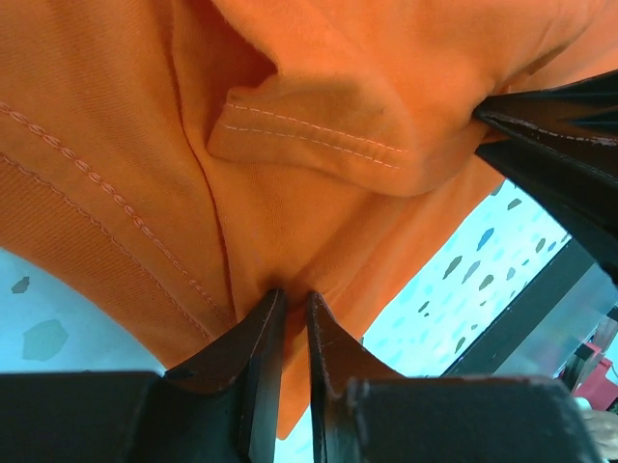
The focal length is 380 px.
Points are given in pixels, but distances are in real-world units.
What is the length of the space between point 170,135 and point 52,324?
6.2cm

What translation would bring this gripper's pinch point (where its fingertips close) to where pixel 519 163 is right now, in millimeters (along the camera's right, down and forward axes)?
(91, -53, 4)

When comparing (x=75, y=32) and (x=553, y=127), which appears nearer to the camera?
(x=75, y=32)

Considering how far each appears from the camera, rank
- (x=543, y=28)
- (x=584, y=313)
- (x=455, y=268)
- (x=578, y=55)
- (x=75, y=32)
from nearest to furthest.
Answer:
(x=75, y=32)
(x=543, y=28)
(x=578, y=55)
(x=455, y=268)
(x=584, y=313)

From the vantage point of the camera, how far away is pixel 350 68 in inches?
3.96

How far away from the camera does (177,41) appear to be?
0.286 feet

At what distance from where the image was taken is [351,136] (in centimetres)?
11.9

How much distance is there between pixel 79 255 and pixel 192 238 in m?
0.030

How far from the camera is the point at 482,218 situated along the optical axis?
0.232 m

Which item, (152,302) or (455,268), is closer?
(152,302)

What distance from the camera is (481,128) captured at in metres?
0.166

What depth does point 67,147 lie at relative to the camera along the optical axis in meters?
0.085

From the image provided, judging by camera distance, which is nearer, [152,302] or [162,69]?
[162,69]

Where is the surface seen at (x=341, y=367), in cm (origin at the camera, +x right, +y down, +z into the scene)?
(0.5, 2.7, 7.6)

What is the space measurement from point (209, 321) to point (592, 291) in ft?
1.964

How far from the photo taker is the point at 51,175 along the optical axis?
0.278ft

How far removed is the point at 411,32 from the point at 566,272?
39.0 centimetres

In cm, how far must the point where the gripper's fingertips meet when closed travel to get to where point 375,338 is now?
9.6

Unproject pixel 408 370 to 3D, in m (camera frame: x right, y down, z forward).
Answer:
(0.071, 0.103, 0.285)

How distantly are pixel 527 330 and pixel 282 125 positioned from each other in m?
0.429

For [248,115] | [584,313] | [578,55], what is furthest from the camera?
[584,313]

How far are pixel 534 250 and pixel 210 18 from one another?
32.4 cm

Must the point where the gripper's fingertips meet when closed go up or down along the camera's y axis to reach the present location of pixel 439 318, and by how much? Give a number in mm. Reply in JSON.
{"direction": "down", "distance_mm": 36}

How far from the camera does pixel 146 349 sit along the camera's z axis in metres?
0.126

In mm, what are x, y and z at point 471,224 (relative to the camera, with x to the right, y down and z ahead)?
(94, -6, 226)

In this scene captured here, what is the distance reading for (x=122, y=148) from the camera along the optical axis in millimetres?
91

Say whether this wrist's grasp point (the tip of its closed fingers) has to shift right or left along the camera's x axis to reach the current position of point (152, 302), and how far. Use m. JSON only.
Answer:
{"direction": "left", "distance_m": 0.041}
